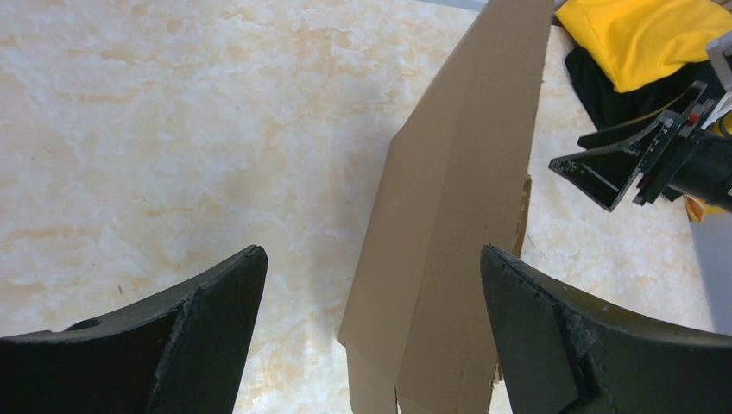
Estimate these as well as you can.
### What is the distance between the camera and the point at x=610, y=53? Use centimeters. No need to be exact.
61cm or so.

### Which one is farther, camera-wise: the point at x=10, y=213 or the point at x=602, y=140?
I'd go with the point at x=602, y=140.

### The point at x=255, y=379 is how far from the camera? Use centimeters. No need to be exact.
It's about 39cm away.

